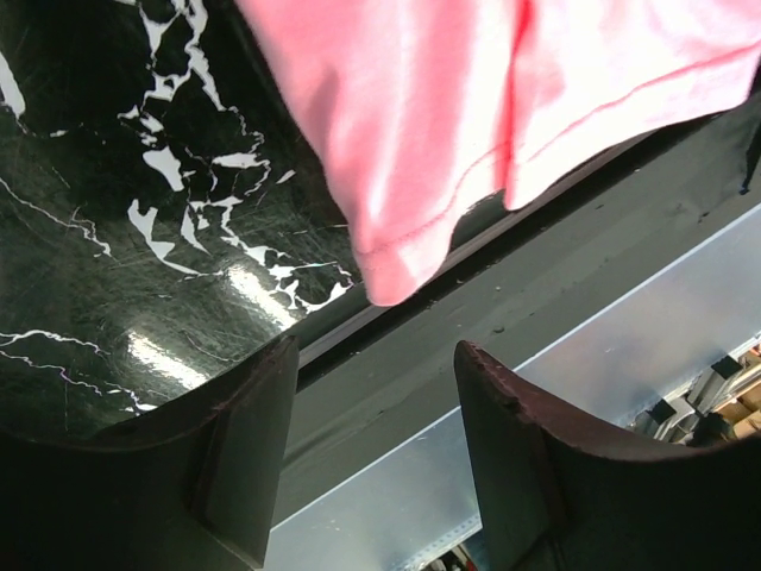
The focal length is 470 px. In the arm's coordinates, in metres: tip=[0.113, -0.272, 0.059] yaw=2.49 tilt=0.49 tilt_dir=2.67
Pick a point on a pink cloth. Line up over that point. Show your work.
Pink cloth: at (432, 106)
Spot straight below the gripper: (318, 259)
Error right in the picture ≈ 0.033 m
Error up in the picture ≈ 0.062 m
Picture right, in the arm's axes = (cos(yaw), sin(yaw)) = (cos(2.49), sin(2.49)) = (-0.795, 0.606)
Picture up, in the arm's axes = (-sin(yaw), cos(yaw)) = (-0.606, -0.795)
Move = error right × picture right + error up × picture up = 0.033 × (-0.795, 0.606) + 0.062 × (-0.606, -0.795) = (-0.064, -0.029) m
Target = tip + move = (0.113, -0.272) + (-0.064, -0.029) = (0.049, -0.301) m
Length of the move = √((-0.064)² + (-0.029)²) = 0.070 m
Lined up already (within 0.02 m)? 0.070 ≥ 0.02, so no
